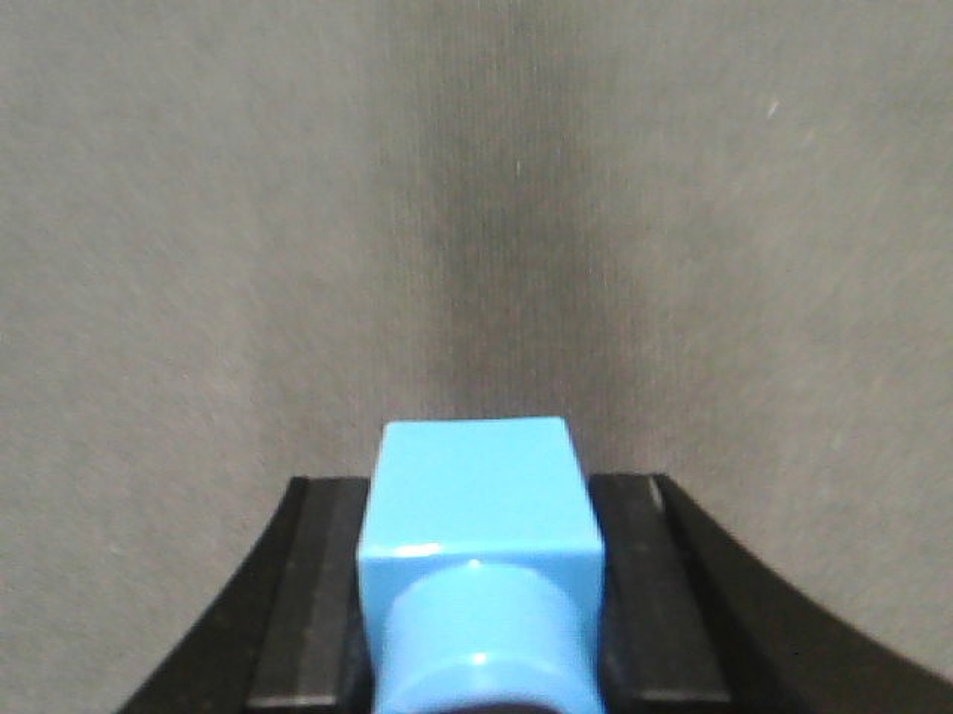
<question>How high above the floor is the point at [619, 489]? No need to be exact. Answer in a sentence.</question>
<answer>Relative to the floor, the height of the point at [619, 489] is 15 cm.</answer>
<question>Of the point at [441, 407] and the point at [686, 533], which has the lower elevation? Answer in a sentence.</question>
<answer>Of the point at [441, 407] and the point at [686, 533], the point at [441, 407] is lower.</answer>
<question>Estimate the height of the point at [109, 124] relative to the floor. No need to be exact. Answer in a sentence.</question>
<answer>Measured up from the floor, the point at [109, 124] is at 0 cm.</answer>
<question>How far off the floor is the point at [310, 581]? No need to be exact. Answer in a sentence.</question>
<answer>Relative to the floor, the height of the point at [310, 581] is 16 cm.</answer>
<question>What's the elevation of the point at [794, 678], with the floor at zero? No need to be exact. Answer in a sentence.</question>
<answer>Relative to the floor, the height of the point at [794, 678] is 18 cm.</answer>
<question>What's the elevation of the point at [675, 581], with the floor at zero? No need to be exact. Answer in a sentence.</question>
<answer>Relative to the floor, the height of the point at [675, 581] is 16 cm.</answer>
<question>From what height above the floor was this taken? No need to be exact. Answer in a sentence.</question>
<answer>The lens's height over the floor is 25 cm.</answer>
